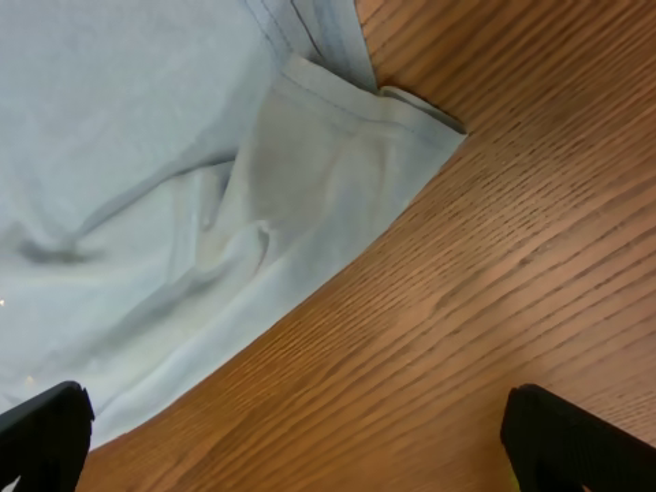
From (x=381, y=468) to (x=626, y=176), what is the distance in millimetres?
227

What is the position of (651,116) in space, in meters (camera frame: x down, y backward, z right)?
(-0.050, -0.180, 0.125)

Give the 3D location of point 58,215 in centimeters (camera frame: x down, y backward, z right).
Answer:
(-1.7, -23.1, -14.7)

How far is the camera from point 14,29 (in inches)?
7.31

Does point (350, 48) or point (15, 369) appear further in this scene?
point (15, 369)

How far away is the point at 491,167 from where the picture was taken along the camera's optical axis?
0.196 m

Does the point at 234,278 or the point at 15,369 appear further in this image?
the point at 15,369

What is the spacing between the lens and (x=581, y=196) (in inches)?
7.78

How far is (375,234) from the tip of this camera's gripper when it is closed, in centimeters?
13.2

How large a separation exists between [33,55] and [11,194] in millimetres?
79

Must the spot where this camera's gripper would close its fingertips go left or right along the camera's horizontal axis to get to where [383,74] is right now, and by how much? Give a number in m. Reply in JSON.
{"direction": "right", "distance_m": 0.029}

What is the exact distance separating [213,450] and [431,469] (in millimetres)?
151

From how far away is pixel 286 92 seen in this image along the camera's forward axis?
188 mm

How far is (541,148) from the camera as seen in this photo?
0.190 m

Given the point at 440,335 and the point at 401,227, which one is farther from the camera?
the point at 440,335

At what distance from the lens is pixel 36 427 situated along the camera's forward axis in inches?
2.86

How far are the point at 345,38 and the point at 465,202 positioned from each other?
3.47 inches

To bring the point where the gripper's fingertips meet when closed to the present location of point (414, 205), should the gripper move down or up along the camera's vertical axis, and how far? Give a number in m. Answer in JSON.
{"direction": "up", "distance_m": 0.053}

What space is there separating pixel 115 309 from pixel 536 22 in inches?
10.04

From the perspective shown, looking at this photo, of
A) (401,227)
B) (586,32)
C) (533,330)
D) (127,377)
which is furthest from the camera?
(127,377)

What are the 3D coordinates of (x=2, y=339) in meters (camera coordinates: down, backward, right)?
(0.064, -0.284, -0.221)

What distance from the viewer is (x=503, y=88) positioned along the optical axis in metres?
0.179

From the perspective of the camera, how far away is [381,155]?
197mm

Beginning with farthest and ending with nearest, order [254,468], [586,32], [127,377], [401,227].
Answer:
[254,468], [127,377], [401,227], [586,32]

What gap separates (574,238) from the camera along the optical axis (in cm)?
20.8

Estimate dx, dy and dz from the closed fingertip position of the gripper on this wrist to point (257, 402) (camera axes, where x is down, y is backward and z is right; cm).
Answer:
(6.7, -19.0, -3.9)

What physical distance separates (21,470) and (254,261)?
0.543ft
